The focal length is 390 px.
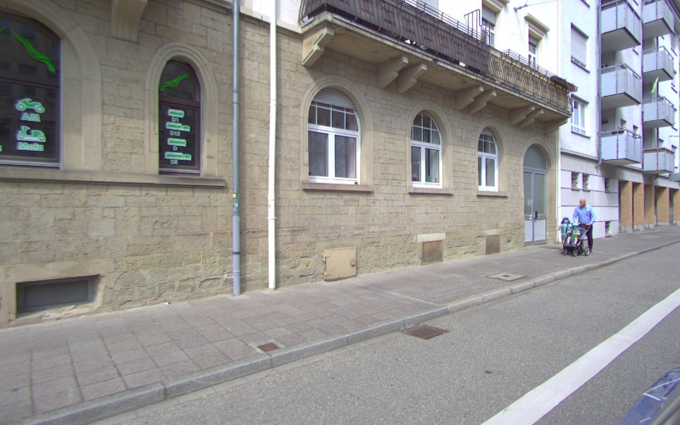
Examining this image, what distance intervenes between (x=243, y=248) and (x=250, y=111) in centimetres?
223

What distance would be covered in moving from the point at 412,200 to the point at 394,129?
65.9 inches

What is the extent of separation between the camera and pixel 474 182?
35.5 feet

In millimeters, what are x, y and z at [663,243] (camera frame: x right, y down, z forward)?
(12967, 1184, 15229)

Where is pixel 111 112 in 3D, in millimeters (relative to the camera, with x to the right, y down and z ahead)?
(-3091, -1307, 5235)

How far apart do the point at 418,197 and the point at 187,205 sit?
543 cm

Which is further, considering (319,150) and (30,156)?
(319,150)

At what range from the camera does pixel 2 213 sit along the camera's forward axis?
4558 millimetres

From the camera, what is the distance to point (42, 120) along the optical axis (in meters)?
5.05

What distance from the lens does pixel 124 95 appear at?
532cm

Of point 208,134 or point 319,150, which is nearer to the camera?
point 208,134

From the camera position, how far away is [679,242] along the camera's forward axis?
1583 centimetres

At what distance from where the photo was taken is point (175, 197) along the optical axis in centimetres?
576

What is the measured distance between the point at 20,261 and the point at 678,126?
38.4m

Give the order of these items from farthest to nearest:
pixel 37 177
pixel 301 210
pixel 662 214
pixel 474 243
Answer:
1. pixel 662 214
2. pixel 474 243
3. pixel 301 210
4. pixel 37 177

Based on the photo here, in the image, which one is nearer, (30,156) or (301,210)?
(30,156)

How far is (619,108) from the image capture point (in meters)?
19.2

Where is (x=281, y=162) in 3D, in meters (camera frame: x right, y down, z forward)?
(-1.05, -0.85, 6.87)

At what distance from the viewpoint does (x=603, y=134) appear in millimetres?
19553

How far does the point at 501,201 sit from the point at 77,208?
10.8 metres

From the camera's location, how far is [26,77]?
4.93m

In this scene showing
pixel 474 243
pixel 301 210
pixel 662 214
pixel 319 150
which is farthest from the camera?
pixel 662 214

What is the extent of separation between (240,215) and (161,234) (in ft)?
3.87
